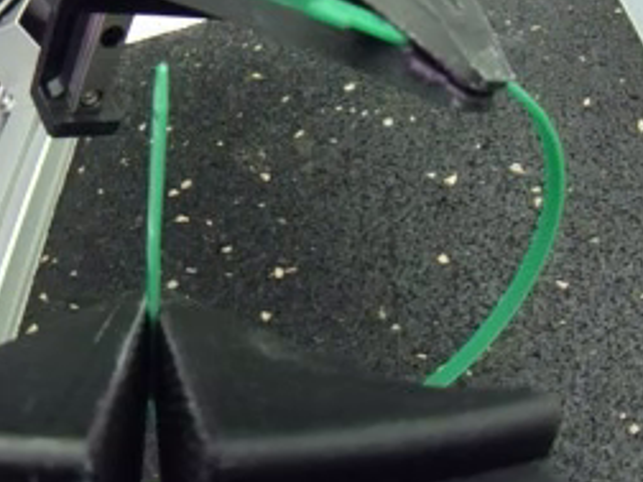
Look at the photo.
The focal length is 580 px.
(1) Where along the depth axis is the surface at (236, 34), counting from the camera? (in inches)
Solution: About 14.6 inches
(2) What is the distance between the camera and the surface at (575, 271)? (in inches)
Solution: About 9.0 inches
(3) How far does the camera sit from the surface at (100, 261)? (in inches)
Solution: About 12.2 inches
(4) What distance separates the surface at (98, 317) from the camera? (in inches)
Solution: About 3.1 inches
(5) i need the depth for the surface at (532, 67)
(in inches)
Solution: About 11.0 inches
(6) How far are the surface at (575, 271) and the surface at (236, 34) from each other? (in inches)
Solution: About 10.4 inches
